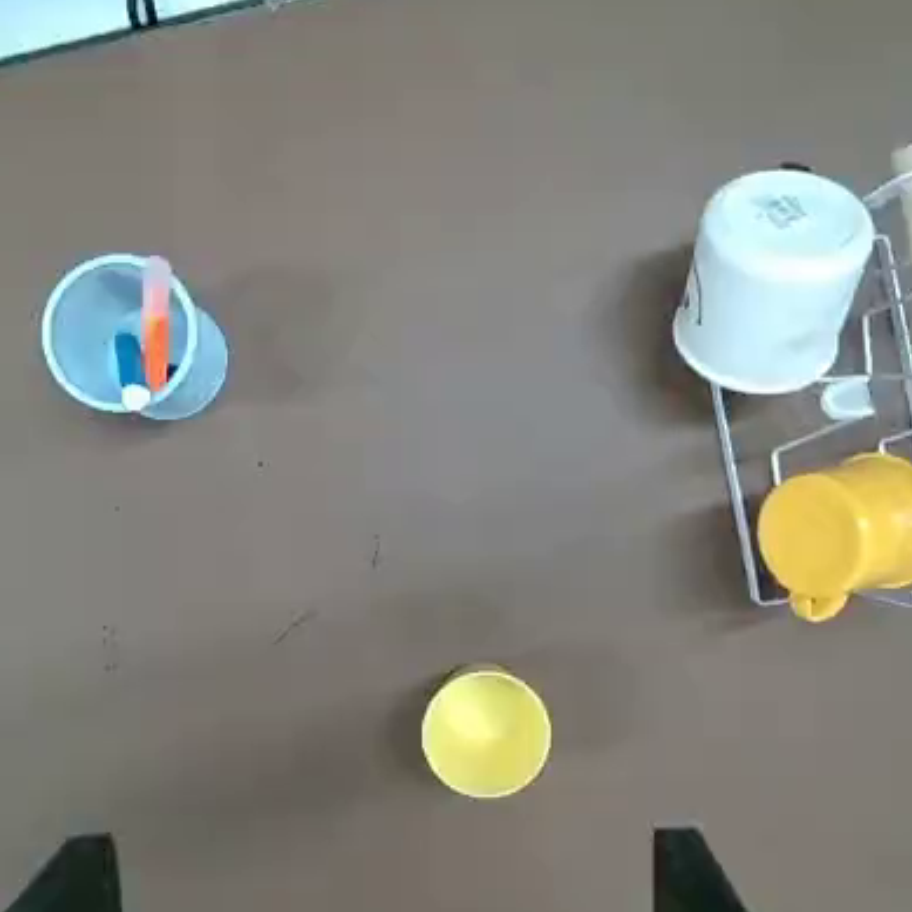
- If the gripper's fingertips can travel only 0.7 m, is the yellow IKEA cup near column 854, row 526 out of reach? Format: JSON
- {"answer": false}
- Determine whether the gripper lies to the right or left of the white mug in image coordinates. Format: JSON
- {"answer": "left"}
- I need the image direction: is the yellow IKEA cup up or down from the white mug in this shot? Format: JSON
- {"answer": "down"}
